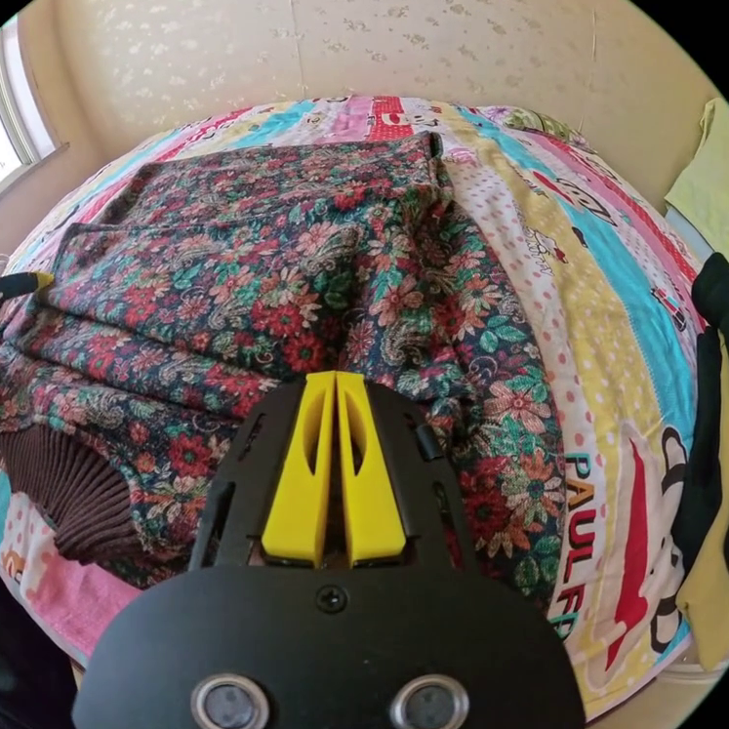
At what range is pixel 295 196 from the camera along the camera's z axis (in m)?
0.31

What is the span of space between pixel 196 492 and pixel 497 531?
15.0cm

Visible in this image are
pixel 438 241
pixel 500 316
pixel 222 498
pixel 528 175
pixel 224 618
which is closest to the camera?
pixel 224 618

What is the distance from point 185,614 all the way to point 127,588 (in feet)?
0.46

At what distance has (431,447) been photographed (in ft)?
0.28

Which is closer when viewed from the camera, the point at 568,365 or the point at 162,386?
the point at 162,386

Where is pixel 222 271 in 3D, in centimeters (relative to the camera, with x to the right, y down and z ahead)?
(-12.1, -8.3, 20.9)

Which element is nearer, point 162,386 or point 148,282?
point 162,386

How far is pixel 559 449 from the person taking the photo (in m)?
0.14

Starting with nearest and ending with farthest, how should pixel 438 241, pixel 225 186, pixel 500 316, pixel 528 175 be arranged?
pixel 500 316, pixel 438 241, pixel 225 186, pixel 528 175

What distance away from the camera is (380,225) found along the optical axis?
0.683ft

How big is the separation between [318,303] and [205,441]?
4.50 inches

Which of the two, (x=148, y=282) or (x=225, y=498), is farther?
(x=148, y=282)

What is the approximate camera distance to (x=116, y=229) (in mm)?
291

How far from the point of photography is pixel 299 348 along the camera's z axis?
174 millimetres

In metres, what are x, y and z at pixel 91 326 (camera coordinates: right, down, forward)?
(-0.261, -0.044, 0.179)

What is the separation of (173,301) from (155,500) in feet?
0.53

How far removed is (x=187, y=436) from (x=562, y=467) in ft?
0.71

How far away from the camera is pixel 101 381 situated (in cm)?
14.5

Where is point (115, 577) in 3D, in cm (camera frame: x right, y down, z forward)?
(-14.6, 12.6, 8.6)

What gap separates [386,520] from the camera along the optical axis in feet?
0.20

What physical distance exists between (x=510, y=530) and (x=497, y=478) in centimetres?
2.8

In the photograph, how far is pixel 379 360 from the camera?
0.540 ft
